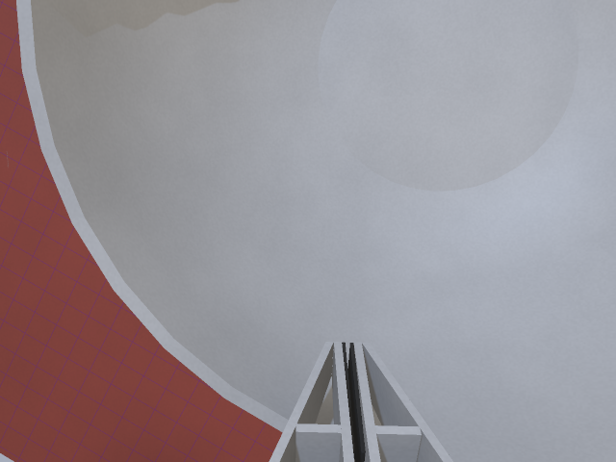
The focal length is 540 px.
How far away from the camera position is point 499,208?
15.9 centimetres

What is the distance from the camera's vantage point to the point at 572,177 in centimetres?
15.5

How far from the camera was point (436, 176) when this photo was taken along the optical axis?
0.532 feet

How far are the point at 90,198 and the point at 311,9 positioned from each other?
0.09 m

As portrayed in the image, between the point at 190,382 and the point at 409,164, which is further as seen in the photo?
the point at 190,382

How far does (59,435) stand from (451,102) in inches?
6.86

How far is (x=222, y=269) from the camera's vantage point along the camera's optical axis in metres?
0.13

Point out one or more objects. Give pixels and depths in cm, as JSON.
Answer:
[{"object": "bowl", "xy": [396, 202], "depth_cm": 16.3}]

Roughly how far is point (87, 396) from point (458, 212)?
0.459ft

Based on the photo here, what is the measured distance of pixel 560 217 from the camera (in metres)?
0.15

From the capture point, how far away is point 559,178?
15.6cm

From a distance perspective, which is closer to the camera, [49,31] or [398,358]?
[49,31]

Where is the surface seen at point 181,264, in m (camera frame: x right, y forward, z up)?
(-0.029, 0.124, -0.008)

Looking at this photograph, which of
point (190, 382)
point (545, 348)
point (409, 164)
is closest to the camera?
point (545, 348)

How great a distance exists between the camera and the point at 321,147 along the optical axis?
163mm

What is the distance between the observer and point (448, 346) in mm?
138

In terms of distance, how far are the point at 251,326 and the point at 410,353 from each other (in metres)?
0.04

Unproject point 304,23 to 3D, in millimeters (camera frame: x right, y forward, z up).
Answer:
(-1, 158, 61)
